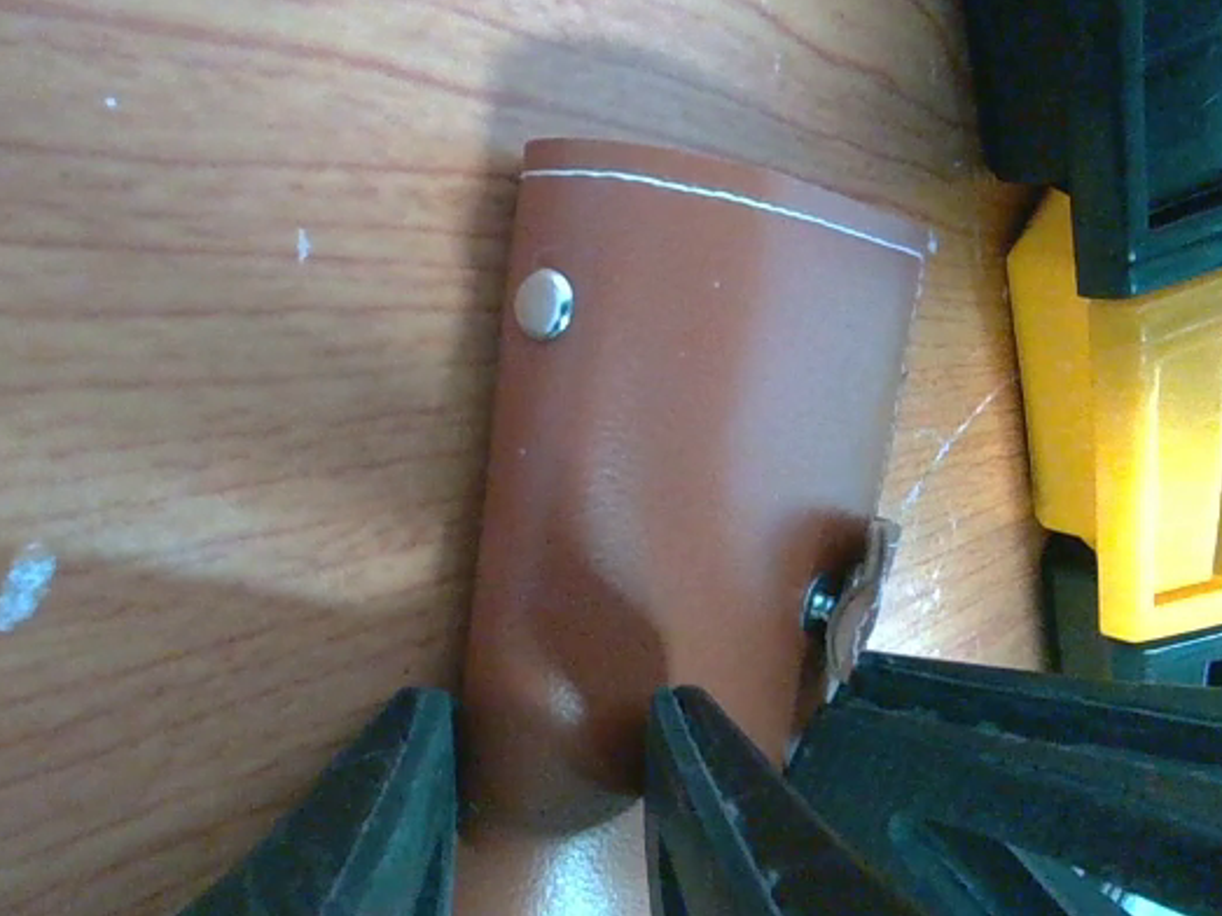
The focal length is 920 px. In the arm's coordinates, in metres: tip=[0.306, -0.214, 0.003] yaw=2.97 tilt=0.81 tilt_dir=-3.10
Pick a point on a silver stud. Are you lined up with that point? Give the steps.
Silver stud: at (545, 295)
Where the gripper would land, going straight down: (542, 744)
Offset right in the picture ~ 0.001 m
Offset up in the picture ~ 0.047 m
Picture right, in the arm's axes = (cos(yaw), sin(yaw)) = (cos(2.97), sin(2.97)) = (-0.985, 0.171)
Picture up, in the arm's axes = (-sin(yaw), cos(yaw)) = (-0.171, -0.985)
Move = offset right * picture right + offset up * picture up = 0.001 * (-0.985, 0.171) + 0.047 * (-0.171, -0.985) = (-0.009, -0.046) m
Goal = tip + move = (0.306, -0.214) + (-0.009, -0.046) = (0.297, -0.260) m
Length of the move = sqrt((-0.009)**2 + (-0.046)**2) = 0.047 m
Lined up (within 0.02 m)? 0.047 >= 0.02, so no
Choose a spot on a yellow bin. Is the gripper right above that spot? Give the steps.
Yellow bin: at (1157, 389)
Where the gripper would land, going straight down: (542, 744)
Offset right in the picture ~ 0.147 m
Offset up in the picture ~ 0.013 m
Picture right, in the arm's axes = (cos(yaw), sin(yaw)) = (cos(2.97), sin(2.97)) = (-0.985, 0.171)
Picture up, in the arm's axes = (-sin(yaw), cos(yaw)) = (-0.171, -0.985)
Move = offset right * picture right + offset up * picture up = 0.147 * (-0.985, 0.171) + 0.013 * (-0.171, -0.985) = (-0.147, 0.012) m
Goal = tip + move = (0.306, -0.214) + (-0.147, 0.012) = (0.159, -0.202) m
Length of the move = sqrt((-0.147)**2 + 0.012**2) = 0.147 m
Lined up (within 0.02 m)? 0.147 >= 0.02, so no
